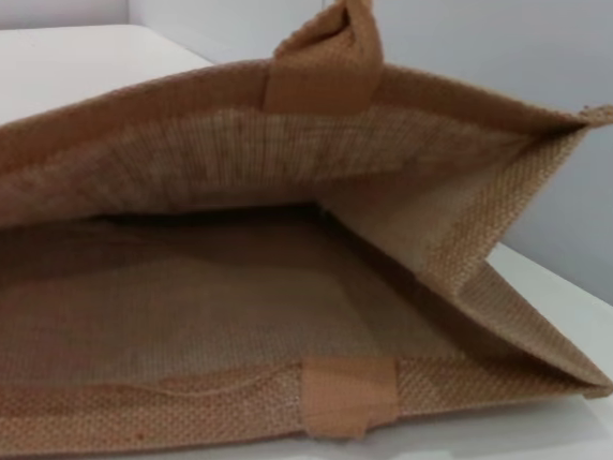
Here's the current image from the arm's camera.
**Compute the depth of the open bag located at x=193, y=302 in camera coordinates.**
From the lens, the open bag located at x=193, y=302 is about 36 cm away.

